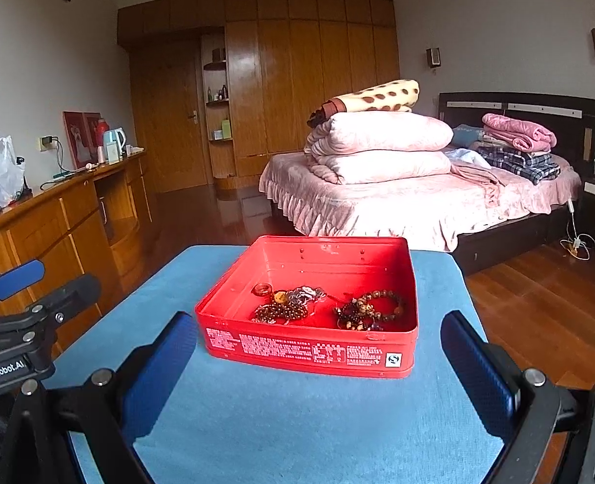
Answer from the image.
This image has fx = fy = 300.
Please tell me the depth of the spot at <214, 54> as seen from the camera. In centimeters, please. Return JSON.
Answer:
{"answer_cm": 306.8}
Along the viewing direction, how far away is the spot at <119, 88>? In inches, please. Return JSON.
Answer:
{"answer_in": 111.8}
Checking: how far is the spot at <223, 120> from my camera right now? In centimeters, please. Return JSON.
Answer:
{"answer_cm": 338.1}
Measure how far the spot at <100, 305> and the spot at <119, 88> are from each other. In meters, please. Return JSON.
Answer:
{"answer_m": 3.015}
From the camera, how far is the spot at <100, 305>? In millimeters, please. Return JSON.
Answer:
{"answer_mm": 1141}
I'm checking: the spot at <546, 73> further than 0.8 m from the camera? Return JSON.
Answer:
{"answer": true}
